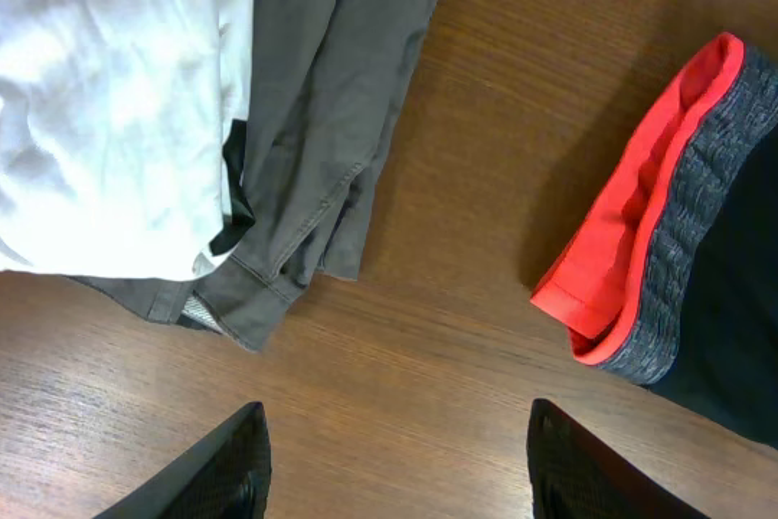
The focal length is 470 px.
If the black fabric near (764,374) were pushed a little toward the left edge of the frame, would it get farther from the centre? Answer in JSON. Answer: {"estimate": "no"}
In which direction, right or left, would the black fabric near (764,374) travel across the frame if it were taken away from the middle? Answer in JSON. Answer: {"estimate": "right"}
